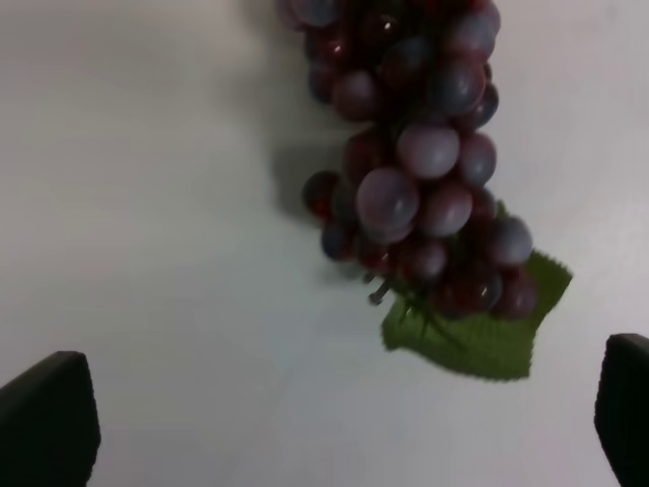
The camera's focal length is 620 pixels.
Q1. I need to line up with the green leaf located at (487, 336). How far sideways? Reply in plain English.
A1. 5.5 cm to the right to line up with the green leaf located at (487, 336).

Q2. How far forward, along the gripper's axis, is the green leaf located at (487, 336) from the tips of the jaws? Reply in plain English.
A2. Around 9.1 cm to go.

